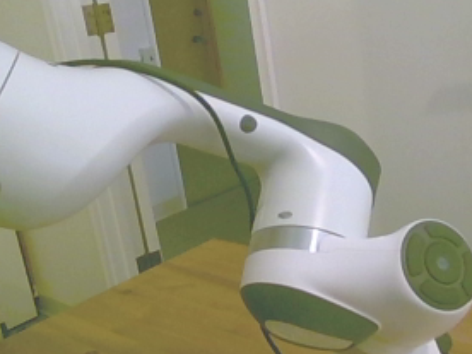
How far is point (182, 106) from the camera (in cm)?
48.1
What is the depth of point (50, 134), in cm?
39.4
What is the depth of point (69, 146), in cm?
40.1
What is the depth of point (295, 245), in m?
0.503
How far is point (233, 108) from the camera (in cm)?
51.2
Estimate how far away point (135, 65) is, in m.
0.475
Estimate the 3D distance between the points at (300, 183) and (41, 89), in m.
0.209
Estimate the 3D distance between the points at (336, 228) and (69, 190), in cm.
20.1
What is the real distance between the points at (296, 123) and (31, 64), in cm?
21.1
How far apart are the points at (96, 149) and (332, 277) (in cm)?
19.0
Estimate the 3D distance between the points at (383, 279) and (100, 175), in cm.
20.8
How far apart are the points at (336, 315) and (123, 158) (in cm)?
19.0
